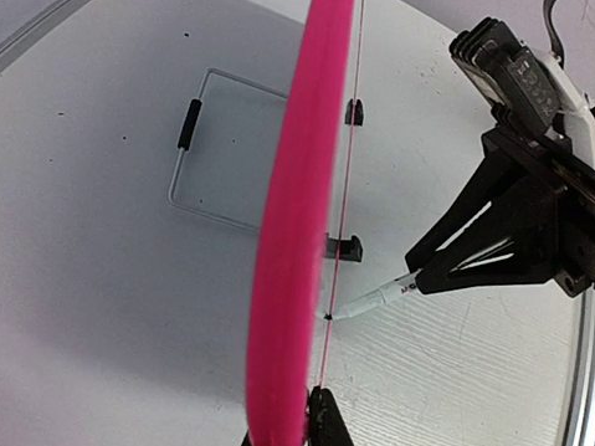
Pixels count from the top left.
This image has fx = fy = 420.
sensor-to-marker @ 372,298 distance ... 228 mm.
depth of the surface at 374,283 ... 370 mm.
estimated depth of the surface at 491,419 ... 343 mm.
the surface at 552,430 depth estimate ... 352 mm.
